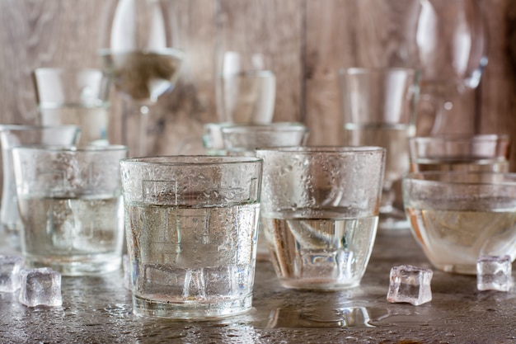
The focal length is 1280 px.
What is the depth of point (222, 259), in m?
0.706
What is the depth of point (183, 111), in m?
1.295
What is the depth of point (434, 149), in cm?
104.5
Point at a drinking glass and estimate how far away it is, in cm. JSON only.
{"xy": [382, 124], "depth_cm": 114.6}
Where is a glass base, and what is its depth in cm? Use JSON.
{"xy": [191, 308], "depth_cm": 70.1}
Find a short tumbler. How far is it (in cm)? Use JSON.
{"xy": [192, 233], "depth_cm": 70.0}
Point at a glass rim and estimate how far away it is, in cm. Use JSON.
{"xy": [189, 160], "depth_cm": 74.8}
